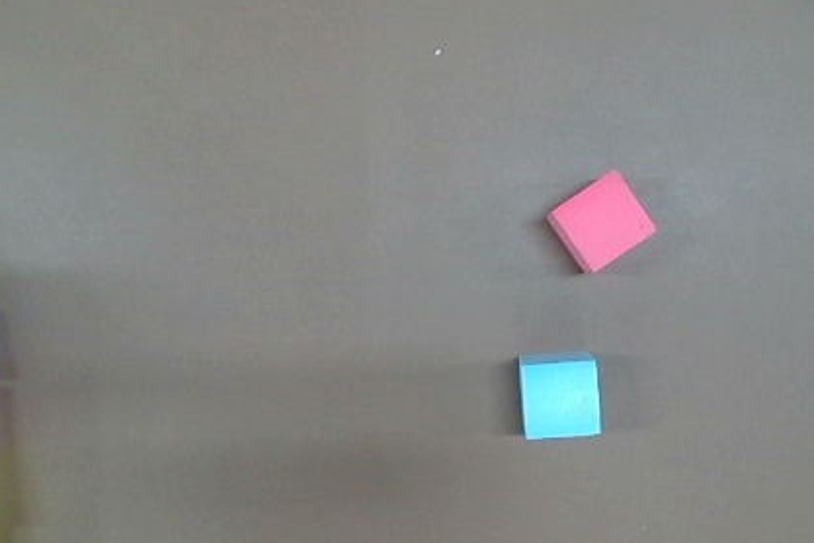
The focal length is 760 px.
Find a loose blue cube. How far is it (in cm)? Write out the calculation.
Pixel: (561, 399)
Edges: (557, 354), (562, 437)
Apparent size = √((562 - 557)² + (437 - 354)²) = 83 px
Real size ≈ 6.7 cm
Depth = focal length · real size / apparent size = 760 · 6.7 / 83 = 61.3 cm
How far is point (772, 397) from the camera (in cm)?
64.4
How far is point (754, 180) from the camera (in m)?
0.63
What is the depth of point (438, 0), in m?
0.64
